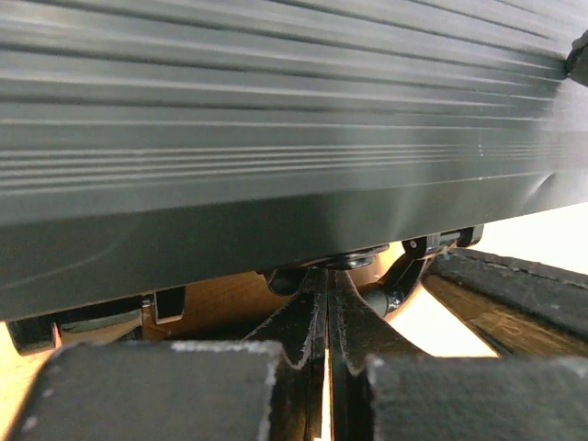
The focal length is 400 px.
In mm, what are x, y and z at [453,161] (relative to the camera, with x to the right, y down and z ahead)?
(30, -11, 72)

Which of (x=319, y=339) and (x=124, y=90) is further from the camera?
(x=319, y=339)

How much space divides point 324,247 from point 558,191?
7.6 cm

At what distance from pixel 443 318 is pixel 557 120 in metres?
0.152

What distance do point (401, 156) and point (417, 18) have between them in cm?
2.4

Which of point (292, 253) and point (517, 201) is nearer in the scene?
point (292, 253)

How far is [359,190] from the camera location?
0.203 ft

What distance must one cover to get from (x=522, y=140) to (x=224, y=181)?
69 millimetres

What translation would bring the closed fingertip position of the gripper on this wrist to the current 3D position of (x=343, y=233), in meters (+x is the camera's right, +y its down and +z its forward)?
(-0.005, -0.017, -0.083)

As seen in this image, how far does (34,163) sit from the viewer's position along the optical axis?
4.0cm

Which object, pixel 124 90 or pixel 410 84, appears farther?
pixel 410 84

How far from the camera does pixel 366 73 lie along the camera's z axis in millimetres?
60

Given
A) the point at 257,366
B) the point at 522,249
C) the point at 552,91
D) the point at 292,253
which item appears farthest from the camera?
the point at 522,249

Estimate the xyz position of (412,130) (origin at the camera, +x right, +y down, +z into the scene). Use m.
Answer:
(0.020, -0.015, 0.066)

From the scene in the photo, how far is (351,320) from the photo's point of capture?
0.090m

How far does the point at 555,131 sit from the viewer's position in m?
0.092

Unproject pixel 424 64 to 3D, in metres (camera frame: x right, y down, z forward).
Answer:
(0.023, -0.027, 0.066)

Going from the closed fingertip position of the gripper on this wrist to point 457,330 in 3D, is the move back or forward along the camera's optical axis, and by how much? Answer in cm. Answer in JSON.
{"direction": "forward", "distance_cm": 7.7}

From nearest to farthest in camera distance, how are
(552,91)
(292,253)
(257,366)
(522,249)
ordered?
1. (257,366)
2. (292,253)
3. (552,91)
4. (522,249)

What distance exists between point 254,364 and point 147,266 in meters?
0.023

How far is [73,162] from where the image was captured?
4.2cm

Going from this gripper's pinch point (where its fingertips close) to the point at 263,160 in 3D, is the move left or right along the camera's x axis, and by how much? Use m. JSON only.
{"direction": "left", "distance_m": 0.017}

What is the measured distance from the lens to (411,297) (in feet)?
0.570

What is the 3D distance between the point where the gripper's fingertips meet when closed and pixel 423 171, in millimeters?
85

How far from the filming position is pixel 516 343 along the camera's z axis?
58 millimetres

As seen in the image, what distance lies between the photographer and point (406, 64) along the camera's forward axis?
64 millimetres

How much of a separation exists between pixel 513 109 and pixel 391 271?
100 millimetres
